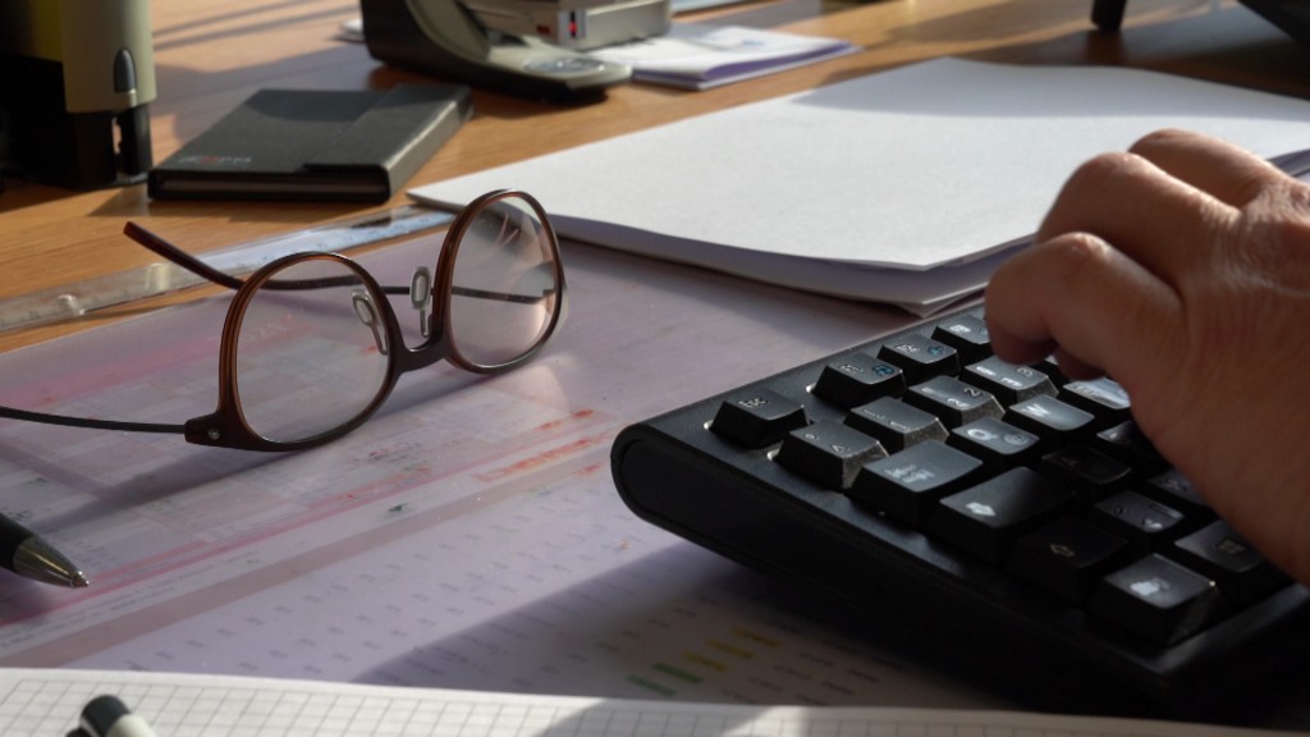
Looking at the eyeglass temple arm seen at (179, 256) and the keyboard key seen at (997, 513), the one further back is the eyeglass temple arm.
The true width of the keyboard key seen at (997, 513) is 1.5 cm.
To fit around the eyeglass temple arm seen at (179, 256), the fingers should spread 0.4 cm.
